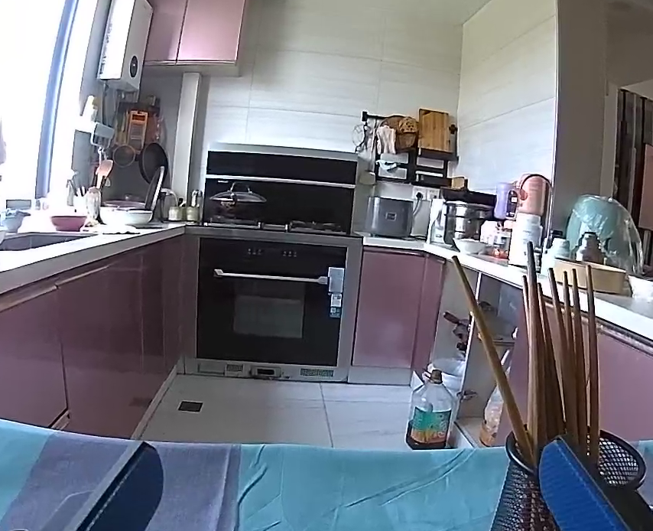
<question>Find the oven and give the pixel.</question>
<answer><274, 313></answer>
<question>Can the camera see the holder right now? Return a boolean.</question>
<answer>True</answer>
